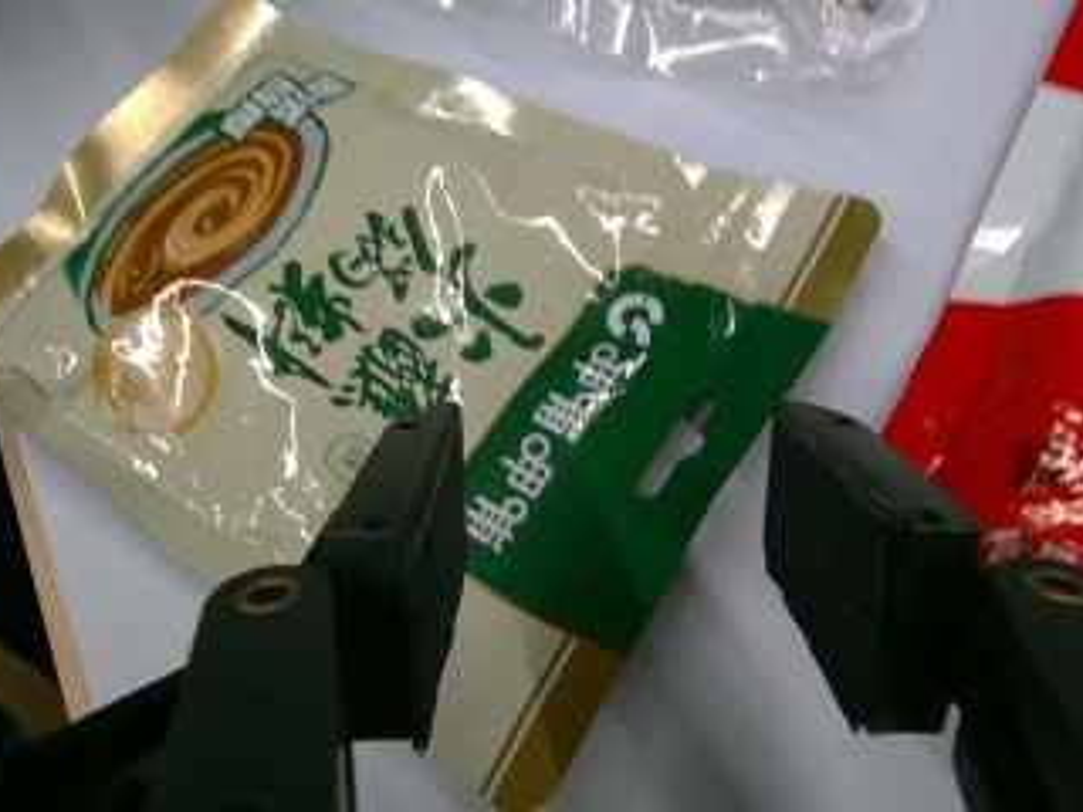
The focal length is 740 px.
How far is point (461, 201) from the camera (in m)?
0.170
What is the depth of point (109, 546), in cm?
14.9
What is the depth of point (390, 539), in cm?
6.8
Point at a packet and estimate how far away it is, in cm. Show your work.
Position in the image: (336, 245)
Edge pixels: (209, 578), (549, 114)
Span in the image = sqrt((549 - 209)^2 + (578 - 114)^2) = 575 px
Actual span ≈ 12.9 cm
Depth = focal length * actual span / span in the image = 740 * 12.9 / 575 = 16.6 cm
